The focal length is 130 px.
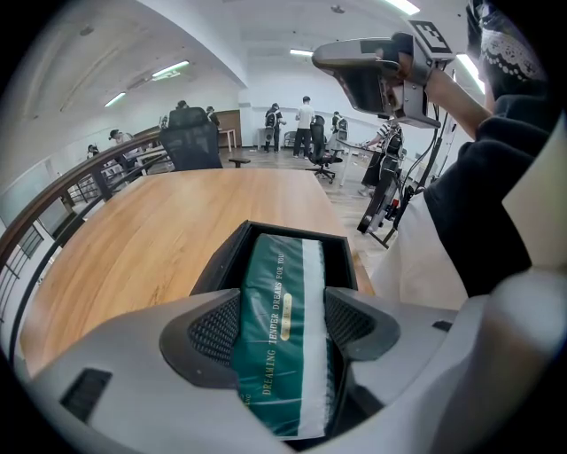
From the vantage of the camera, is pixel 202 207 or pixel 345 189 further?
pixel 345 189

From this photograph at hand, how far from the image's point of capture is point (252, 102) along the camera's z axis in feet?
11.691

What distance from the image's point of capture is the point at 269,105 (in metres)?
3.683

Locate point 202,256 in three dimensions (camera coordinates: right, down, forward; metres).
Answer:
(-0.151, 0.060, 0.225)

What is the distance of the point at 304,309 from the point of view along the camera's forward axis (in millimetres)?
84

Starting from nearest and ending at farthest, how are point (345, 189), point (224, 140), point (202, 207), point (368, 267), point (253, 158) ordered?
point (202, 207)
point (368, 267)
point (345, 189)
point (253, 158)
point (224, 140)

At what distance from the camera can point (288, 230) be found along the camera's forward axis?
158 millimetres

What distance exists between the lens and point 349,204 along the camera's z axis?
72.65 inches

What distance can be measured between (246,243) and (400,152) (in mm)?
2316

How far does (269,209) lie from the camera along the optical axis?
0.350 m

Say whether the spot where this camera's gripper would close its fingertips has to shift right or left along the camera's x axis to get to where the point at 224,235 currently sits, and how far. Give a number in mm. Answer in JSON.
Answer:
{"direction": "left", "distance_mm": 132}

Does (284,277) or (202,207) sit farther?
(202,207)

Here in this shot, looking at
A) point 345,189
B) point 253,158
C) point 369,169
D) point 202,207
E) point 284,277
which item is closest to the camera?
point 284,277

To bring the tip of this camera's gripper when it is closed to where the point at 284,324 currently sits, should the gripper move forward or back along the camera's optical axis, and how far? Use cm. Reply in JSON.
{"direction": "back", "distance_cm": 3.3}

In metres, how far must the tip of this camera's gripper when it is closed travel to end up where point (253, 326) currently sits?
0.047

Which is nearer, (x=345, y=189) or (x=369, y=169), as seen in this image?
(x=369, y=169)

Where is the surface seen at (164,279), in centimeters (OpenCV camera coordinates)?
(-20.7, 9.6, 17.7)

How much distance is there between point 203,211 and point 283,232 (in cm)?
27.8

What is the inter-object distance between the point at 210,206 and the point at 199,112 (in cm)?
114.8

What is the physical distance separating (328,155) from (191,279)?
2434 mm

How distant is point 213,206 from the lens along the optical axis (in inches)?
13.75

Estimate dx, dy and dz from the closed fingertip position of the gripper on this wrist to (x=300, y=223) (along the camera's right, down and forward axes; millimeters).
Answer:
(35, -58, 208)

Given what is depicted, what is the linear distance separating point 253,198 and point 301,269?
328 millimetres

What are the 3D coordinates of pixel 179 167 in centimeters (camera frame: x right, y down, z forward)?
(-87.0, -48.5, 90.5)

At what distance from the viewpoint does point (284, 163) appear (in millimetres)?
3221

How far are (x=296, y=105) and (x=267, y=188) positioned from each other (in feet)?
16.965

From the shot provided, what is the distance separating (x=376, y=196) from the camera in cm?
19.2
